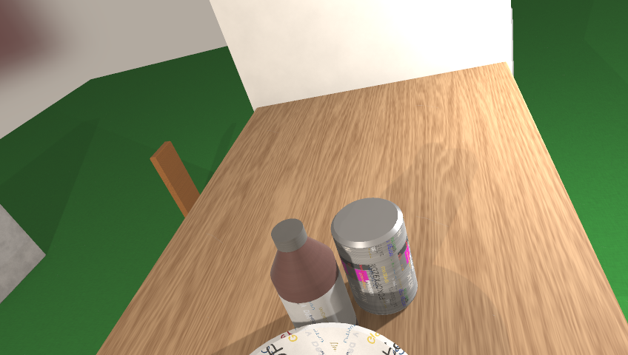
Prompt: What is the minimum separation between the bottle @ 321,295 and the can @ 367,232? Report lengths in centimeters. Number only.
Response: 1.0

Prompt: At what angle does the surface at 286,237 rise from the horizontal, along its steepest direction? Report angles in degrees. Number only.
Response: 1

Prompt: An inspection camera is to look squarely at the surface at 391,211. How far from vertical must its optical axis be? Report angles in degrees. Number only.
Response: 0

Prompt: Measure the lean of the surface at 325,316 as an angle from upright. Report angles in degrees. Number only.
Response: 0

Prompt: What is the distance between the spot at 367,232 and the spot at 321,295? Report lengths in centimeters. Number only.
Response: 7.4

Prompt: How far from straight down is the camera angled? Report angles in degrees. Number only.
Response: 58

